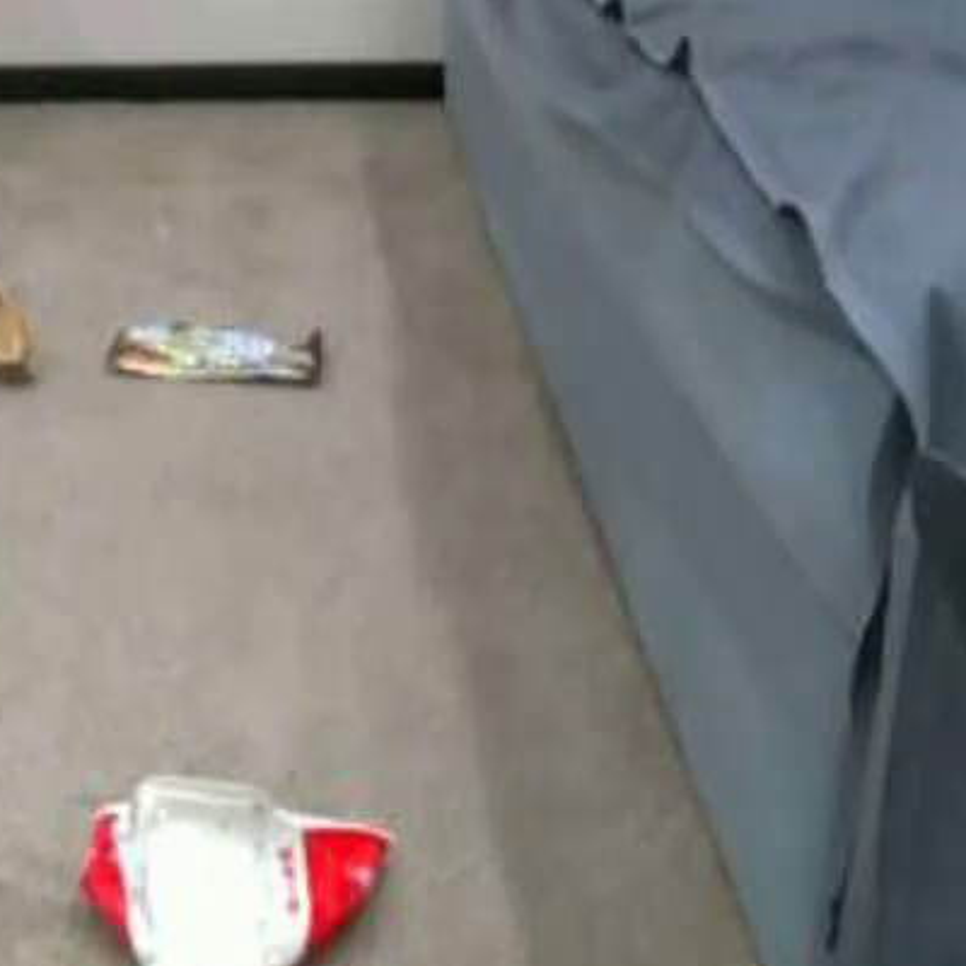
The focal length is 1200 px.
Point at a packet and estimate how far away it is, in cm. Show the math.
Pixel: (233, 882)
Edge pixels: (83, 867), (347, 927)
Apparent span = √((347 - 83)² + (927 - 867)²) = 271 px
Real span ≈ 13.9 cm
Depth = focal length × real span / apparent span = 1200 × 13.9 / 271 = 61.5 cm
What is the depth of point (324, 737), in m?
0.749
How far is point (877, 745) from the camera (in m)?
0.442
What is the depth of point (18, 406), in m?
1.092
